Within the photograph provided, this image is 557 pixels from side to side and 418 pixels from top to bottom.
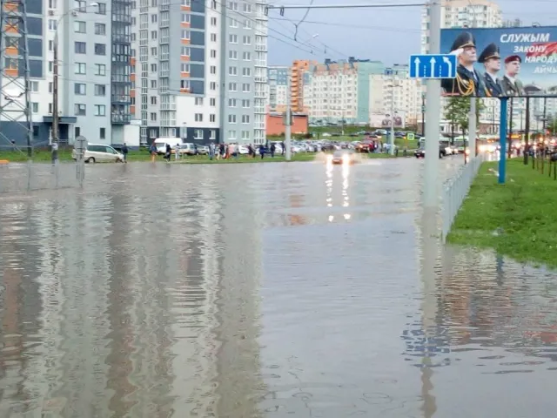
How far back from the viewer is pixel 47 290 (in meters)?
12.8

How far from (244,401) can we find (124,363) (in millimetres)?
1634

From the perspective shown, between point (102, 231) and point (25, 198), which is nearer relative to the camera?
point (102, 231)

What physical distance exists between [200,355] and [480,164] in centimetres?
6303

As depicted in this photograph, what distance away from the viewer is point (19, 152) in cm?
7499

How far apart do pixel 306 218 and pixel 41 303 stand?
527 inches

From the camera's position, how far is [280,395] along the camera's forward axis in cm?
751

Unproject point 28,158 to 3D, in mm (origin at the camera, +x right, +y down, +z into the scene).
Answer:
(-17883, -3640, 68436)

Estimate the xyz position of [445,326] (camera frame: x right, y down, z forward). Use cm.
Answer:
(182, 129, 1035)

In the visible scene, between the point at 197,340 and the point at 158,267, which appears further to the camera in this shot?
the point at 158,267

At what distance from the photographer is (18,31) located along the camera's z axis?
78.7 meters

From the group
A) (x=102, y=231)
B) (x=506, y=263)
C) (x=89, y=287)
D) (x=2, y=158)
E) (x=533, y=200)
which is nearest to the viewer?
(x=89, y=287)

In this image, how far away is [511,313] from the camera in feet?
36.7

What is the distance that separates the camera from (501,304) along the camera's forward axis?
11.8 metres

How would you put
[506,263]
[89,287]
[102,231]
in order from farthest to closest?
1. [102,231]
2. [506,263]
3. [89,287]

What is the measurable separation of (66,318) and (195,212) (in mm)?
15410

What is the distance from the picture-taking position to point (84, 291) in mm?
12720

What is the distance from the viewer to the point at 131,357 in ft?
28.9

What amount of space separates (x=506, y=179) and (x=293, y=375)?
1504 inches

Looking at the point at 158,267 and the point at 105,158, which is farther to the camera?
the point at 105,158

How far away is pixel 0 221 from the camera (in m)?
23.3

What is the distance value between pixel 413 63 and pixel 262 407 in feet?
64.9

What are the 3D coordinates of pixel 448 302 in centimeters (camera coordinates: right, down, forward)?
(215, 118, 1196)
